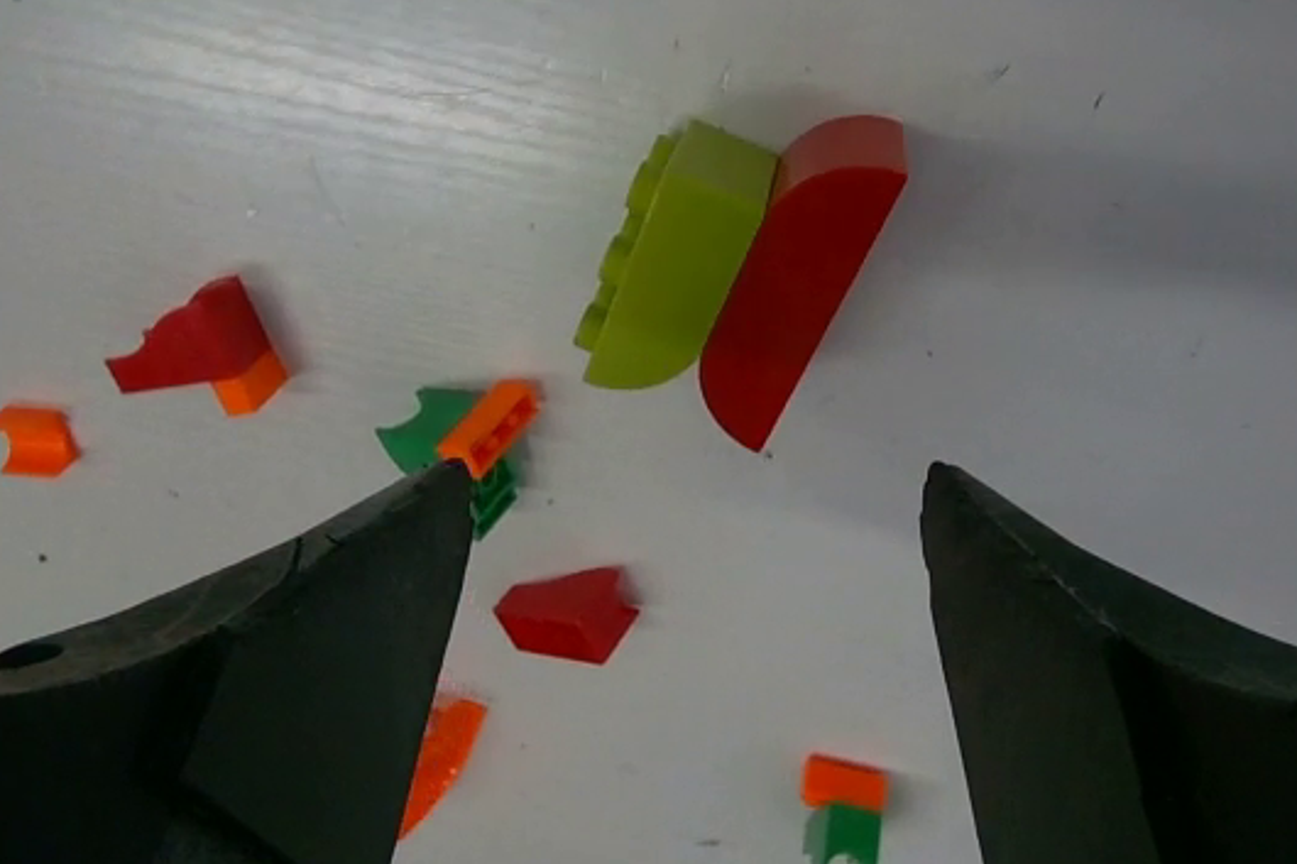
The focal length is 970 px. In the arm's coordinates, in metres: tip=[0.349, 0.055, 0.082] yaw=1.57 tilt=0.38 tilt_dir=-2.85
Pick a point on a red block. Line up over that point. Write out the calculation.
Red block: at (840, 179)
Going straight down, the gripper lands at: (724, 361)
Gap right in the image: about 0.020 m
Gap up in the image: about 0.037 m
Image right, in the arm's axes = (cos(yaw), sin(yaw)) = (cos(1.57), sin(1.57)) = (0.001, 1.000)
Image up, in the arm's axes = (-sin(yaw), cos(yaw)) = (-1.000, 0.001)
Move = gap right * image right + gap up * image up = 0.020 * (0.001, 1.000) + 0.037 * (-1.000, 0.001) = (-0.037, 0.020) m
Target = tip + move = (0.349, 0.055) + (-0.037, 0.020) = (0.312, 0.075) m
Length of the move = sqrt((-0.037)^2 + 0.020^2) = 0.042 m
Already lined up (within 0.02 m)? 0.042 >= 0.02, so no
